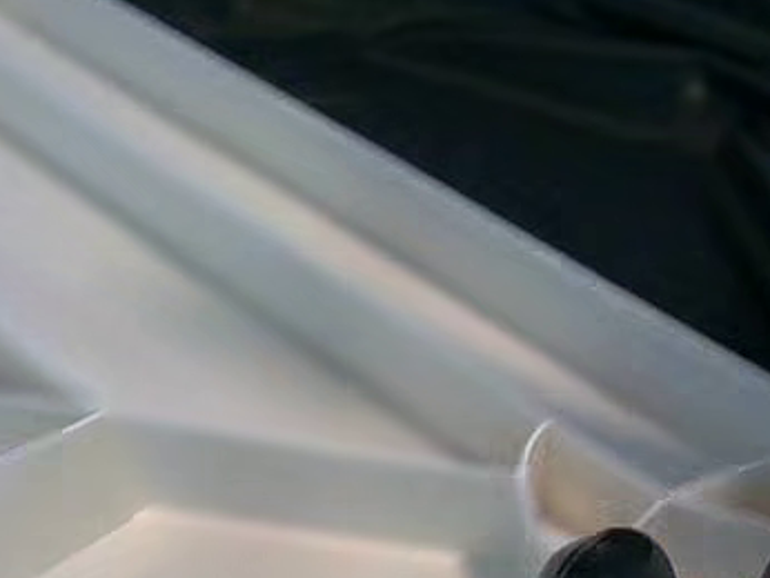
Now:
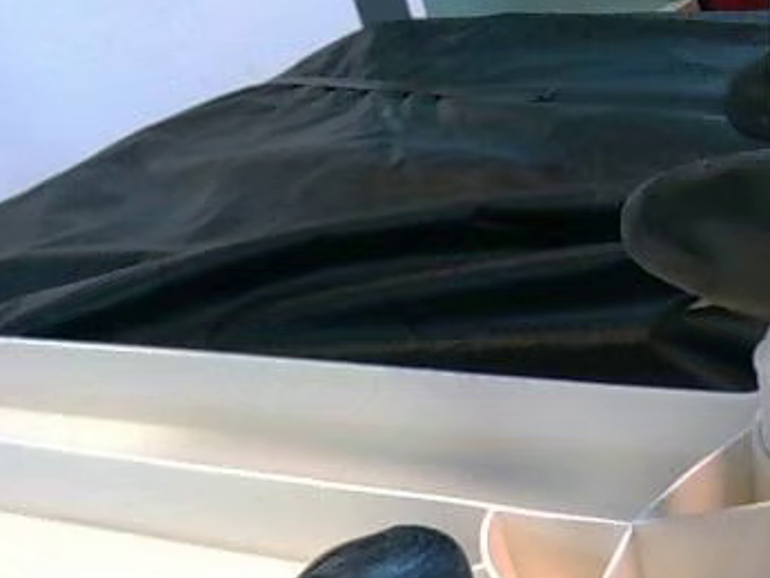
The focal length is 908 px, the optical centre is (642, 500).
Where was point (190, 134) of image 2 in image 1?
out of view
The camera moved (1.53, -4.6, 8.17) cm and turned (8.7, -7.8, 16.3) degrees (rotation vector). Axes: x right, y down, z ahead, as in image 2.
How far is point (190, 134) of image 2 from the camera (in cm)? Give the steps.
Same point in image 1: out of view, so can't triangulate
Estimated depth ≈ 55.4 cm
